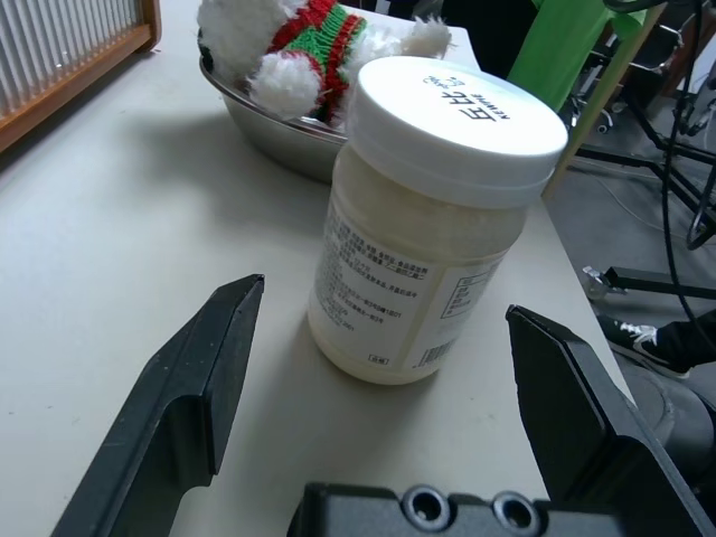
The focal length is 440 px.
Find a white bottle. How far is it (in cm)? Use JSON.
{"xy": [449, 156], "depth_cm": 10.5}
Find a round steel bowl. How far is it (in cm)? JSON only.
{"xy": [304, 134], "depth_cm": 21.4}
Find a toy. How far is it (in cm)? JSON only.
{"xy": [299, 50], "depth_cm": 21.4}
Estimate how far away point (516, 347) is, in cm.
10.6
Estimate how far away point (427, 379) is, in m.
0.171
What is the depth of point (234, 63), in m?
0.228
